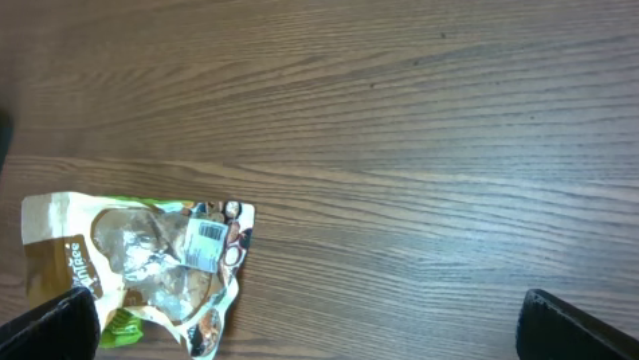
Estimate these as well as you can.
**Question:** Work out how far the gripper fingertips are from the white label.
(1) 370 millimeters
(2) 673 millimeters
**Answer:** (1) 370 millimeters

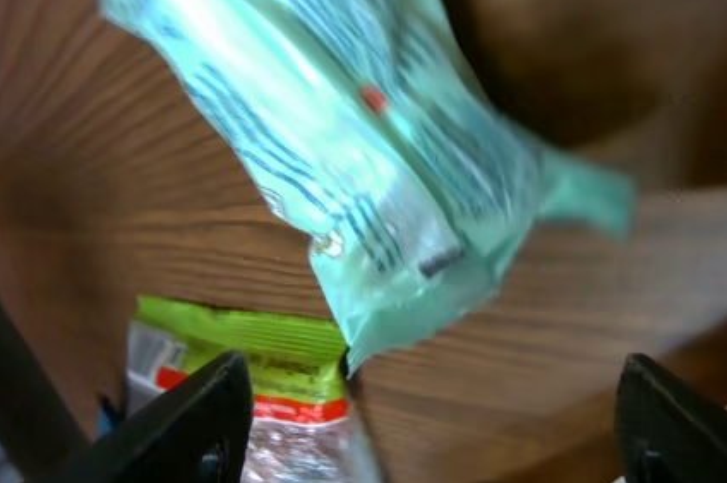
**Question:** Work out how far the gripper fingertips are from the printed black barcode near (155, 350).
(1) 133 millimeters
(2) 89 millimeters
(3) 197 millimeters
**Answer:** (3) 197 millimeters

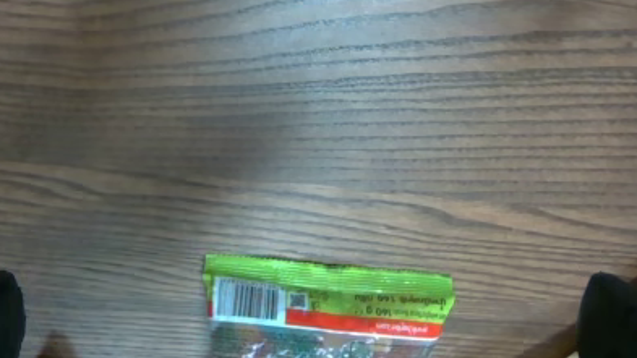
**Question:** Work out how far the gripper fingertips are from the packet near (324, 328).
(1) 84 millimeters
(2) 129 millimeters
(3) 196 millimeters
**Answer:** (3) 196 millimeters

